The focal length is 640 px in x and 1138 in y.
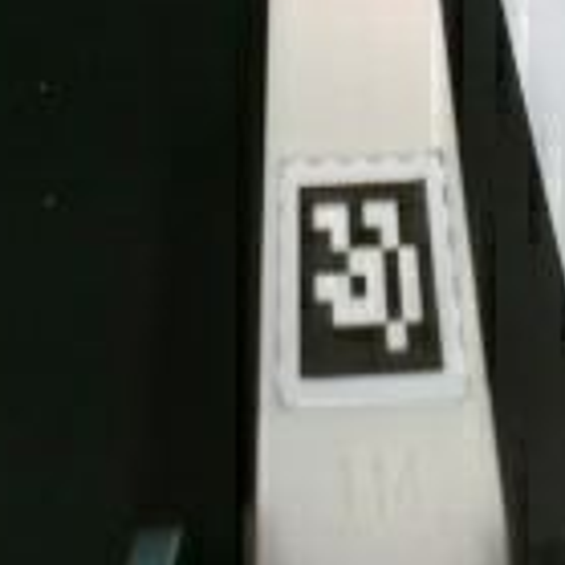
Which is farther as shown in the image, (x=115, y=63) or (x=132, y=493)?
(x=115, y=63)

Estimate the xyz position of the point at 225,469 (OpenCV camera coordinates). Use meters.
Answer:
(-0.010, 0.019, 0.115)

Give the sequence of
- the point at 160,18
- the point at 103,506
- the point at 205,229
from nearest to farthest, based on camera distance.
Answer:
the point at 103,506, the point at 205,229, the point at 160,18

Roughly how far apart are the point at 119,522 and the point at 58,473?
0.040 ft

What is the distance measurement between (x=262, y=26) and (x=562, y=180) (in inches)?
2.89

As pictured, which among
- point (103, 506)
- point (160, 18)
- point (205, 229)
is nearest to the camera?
point (103, 506)

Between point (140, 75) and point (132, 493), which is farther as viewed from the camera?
point (140, 75)

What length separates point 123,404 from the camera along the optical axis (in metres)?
0.120

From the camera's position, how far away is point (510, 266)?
0.131 metres

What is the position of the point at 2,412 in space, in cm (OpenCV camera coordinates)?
(-4.9, 1.3, 12.0)

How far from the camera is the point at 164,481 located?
0.377 feet

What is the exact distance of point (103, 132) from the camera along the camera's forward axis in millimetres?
144

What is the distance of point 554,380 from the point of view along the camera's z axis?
0.121m

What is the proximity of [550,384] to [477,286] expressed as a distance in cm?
1.8

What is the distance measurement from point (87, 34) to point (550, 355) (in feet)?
0.365

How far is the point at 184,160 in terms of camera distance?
14.1cm

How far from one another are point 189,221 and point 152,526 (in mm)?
38

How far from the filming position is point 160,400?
120 millimetres

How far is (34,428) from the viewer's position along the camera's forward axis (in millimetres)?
119

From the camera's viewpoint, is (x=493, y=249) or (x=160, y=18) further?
(x=160, y=18)

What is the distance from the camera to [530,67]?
15.2cm

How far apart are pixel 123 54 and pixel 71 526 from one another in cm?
6.6

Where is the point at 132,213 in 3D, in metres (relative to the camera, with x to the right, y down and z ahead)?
(-0.031, -0.008, 0.136)
